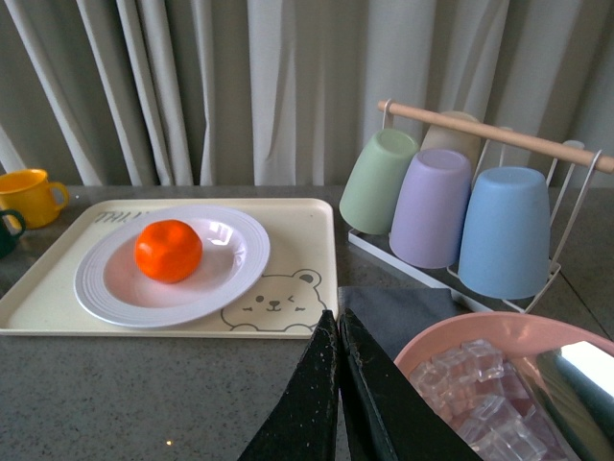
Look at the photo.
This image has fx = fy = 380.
**If a crop box centered on the dark green mug at pixel 10,239 were slid until it was centered on the orange at pixel 167,247, would it slide left or right?**
Right

**Would shoving the plate at pixel 113,290 leftward bring it closer to the middle of the picture?**
No

**If the image were spun a whole turn in its own plane, would the dark green mug at pixel 10,239 lie to the right or left of the orange at pixel 167,247?**
Left

